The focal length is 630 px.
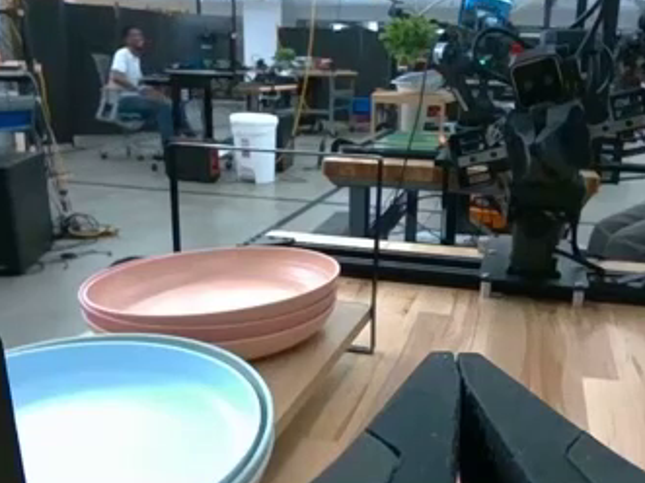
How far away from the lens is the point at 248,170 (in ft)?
16.83

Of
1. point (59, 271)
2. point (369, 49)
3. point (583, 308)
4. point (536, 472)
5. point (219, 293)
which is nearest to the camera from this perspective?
point (536, 472)

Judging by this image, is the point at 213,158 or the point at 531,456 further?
the point at 213,158

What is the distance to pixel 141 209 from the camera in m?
4.46

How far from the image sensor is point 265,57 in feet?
16.74

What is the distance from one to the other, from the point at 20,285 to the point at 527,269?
2987 mm

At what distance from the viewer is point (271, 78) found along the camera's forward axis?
5.07 m

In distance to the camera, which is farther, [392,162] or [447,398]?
[392,162]

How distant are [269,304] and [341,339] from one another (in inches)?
3.56

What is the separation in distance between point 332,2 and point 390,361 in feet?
15.46

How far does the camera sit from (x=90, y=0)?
5.13m

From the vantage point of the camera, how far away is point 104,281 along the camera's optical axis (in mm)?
513

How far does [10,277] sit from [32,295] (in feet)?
1.06

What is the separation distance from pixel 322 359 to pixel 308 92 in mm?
4782

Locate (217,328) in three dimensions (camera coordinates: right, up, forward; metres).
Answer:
(-0.068, -0.058, 0.429)

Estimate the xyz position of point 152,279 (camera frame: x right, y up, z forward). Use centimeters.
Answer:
(-14.2, -3.3, 55.7)

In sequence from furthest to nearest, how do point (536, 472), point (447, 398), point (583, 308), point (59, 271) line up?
point (59, 271) → point (583, 308) → point (447, 398) → point (536, 472)

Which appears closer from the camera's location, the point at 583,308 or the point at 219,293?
the point at 219,293

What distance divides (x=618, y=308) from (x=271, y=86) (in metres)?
4.65

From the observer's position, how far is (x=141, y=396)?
14.78 inches

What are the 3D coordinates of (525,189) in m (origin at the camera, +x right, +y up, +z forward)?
(0.226, 0.058, 0.685)

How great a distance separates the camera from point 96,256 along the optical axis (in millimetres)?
3627

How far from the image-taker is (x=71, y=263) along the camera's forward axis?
3482 mm
